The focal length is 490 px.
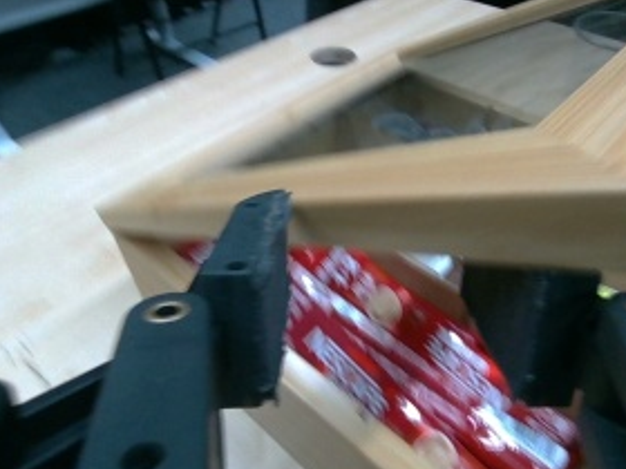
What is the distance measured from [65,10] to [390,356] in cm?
225.1

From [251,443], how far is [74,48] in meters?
2.252

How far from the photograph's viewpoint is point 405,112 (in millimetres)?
325

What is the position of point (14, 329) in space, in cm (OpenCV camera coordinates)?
(-17.1, 5.5, 28.7)

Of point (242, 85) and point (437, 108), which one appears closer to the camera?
point (437, 108)

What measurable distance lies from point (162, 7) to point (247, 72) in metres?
1.651

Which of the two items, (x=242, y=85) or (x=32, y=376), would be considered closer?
(x=32, y=376)

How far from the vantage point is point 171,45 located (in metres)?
1.907

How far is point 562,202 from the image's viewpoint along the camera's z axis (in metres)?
0.073

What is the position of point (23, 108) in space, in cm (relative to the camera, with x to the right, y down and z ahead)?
(-102.3, -44.8, 179.1)

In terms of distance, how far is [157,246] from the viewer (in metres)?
0.227

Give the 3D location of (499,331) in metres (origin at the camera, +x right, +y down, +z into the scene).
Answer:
(0.037, 0.019, 0.093)

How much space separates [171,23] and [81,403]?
2312 millimetres

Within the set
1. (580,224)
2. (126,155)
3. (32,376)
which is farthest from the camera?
(126,155)

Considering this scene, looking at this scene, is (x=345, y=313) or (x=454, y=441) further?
(x=345, y=313)

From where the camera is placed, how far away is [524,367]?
0.270 ft

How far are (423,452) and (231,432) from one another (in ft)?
0.340

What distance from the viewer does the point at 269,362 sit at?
0.273 feet

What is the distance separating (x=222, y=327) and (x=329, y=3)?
1577mm

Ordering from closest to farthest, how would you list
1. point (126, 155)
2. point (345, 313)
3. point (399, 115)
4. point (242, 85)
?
point (345, 313) → point (399, 115) → point (126, 155) → point (242, 85)

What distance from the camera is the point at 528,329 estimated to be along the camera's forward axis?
0.081m

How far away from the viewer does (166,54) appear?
6.461ft

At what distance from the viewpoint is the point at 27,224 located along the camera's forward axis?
35.3 cm
